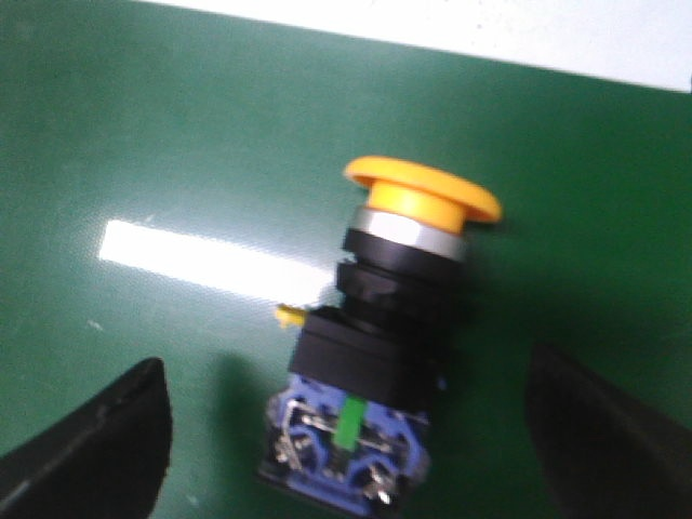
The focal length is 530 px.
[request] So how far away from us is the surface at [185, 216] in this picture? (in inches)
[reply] 6.1 in
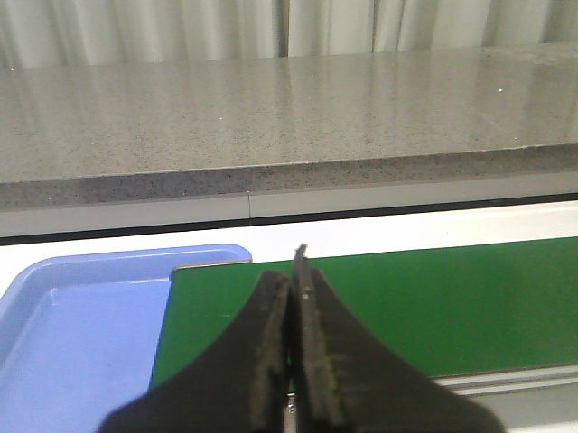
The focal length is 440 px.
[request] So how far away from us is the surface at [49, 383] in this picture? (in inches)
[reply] 16.0 in
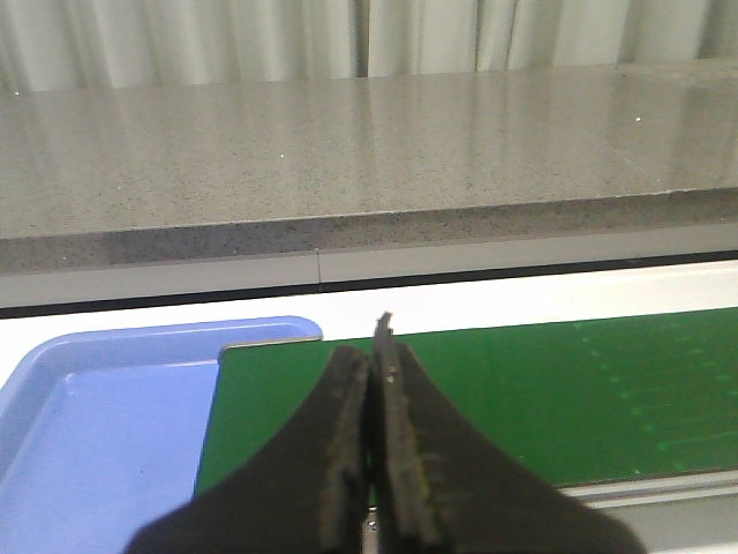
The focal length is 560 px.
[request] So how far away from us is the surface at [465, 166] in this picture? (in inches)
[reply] 27.6 in
